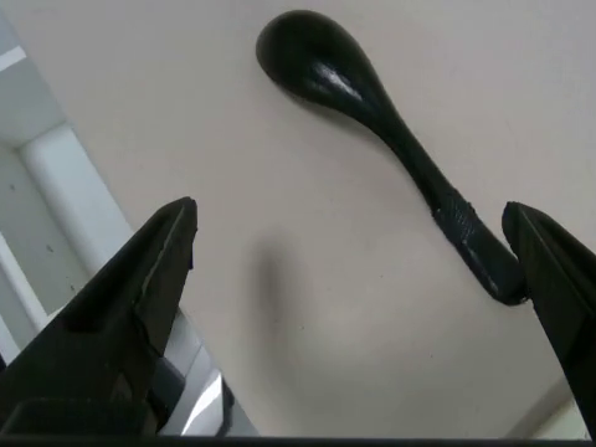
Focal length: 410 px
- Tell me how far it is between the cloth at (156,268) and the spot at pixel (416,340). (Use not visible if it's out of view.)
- not visible
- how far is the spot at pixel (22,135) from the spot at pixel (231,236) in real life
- 563 mm
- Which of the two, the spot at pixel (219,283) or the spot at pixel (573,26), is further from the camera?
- The spot at pixel (573,26)
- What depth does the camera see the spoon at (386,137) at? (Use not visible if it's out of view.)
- 159 mm
